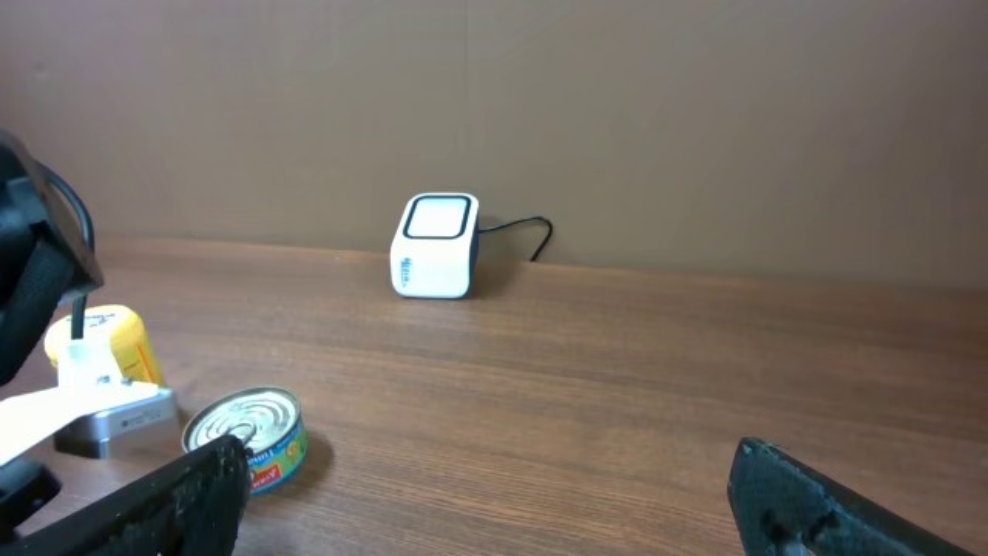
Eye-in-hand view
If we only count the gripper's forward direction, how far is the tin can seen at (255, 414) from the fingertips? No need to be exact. 20 cm
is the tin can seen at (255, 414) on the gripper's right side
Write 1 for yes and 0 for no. 0
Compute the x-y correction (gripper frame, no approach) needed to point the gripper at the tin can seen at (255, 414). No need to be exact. left by 16 cm and down by 16 cm
